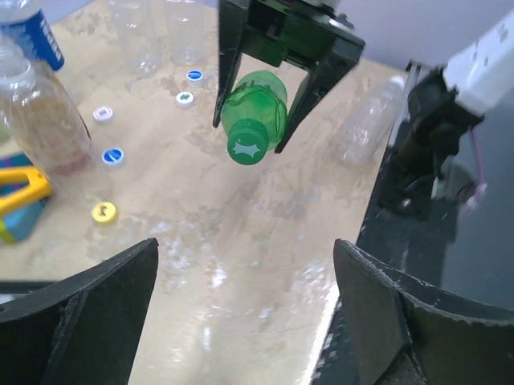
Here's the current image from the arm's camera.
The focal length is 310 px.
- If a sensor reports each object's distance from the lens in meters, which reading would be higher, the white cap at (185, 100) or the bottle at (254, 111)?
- The white cap.
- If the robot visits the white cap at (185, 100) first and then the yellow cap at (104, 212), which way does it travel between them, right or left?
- Left.
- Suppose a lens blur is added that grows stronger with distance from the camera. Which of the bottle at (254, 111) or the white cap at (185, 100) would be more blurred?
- The white cap.
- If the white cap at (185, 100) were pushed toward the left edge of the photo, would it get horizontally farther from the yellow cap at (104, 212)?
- No.
